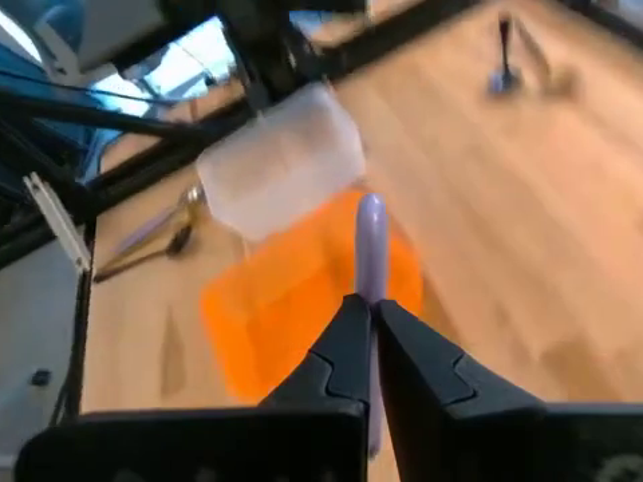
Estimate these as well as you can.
**Question:** The surface at (205, 372) is how far from the lilac-handled spoon seen at (370, 240) (cm)?
**Answer:** 39.5 centimeters

**Question:** the lilac-handled spoon seen at (370, 240) vs the surface at (31, 277), which is further away
**Answer:** the surface at (31, 277)

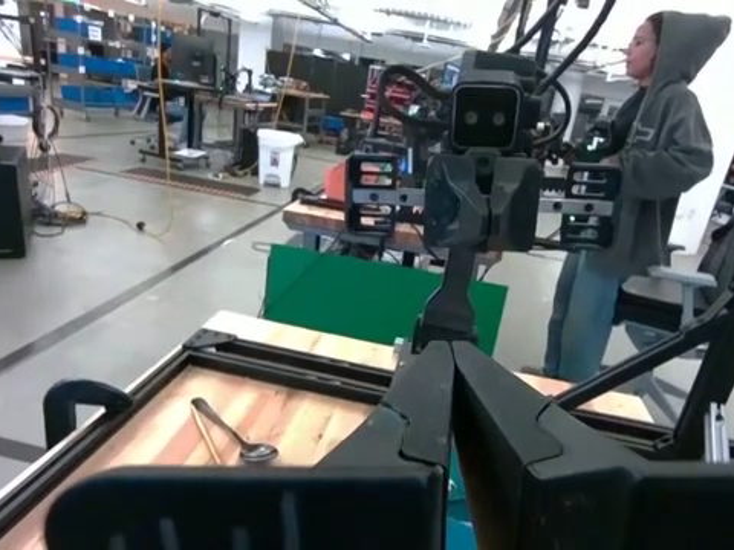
**Question:** The surface at (274, 57) is how far from the grey hood seen at (641, 182) (cm)?
**Answer:** 443.2 centimeters

**Question:** the surface at (274, 57) vs the grey hood seen at (641, 182), which is further away
**Answer:** the surface at (274, 57)

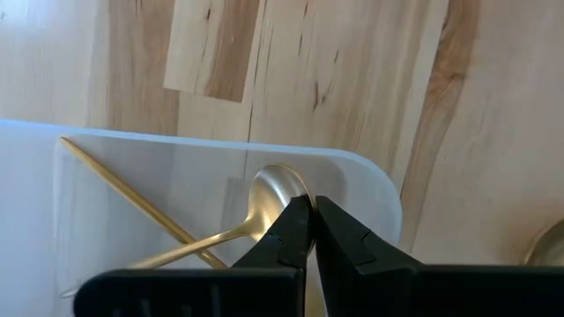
**Question:** The surface at (517, 82) is how far from the thin gold handle seen at (135, 199) (cm)?
**Answer:** 20.8 centimeters

**Question:** the surface at (517, 82) vs the surface at (176, 239), which is further away
**Answer:** the surface at (176, 239)

